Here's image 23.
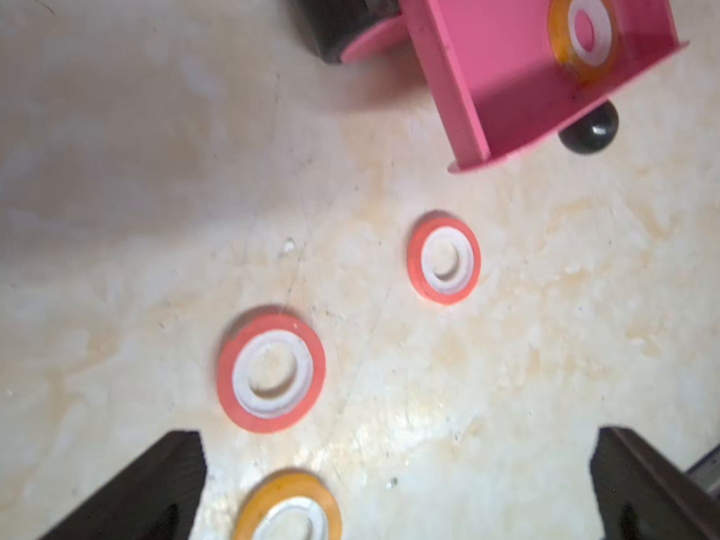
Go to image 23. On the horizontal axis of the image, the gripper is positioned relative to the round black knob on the left.
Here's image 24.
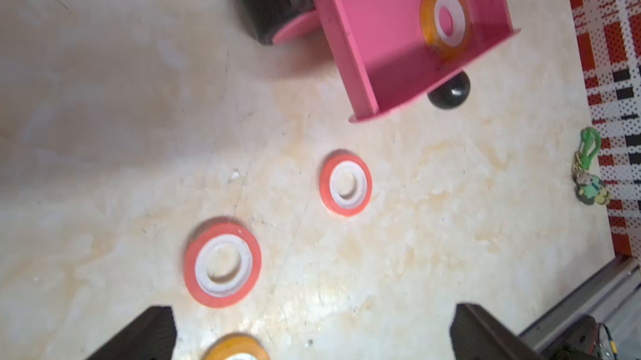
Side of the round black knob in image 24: right.
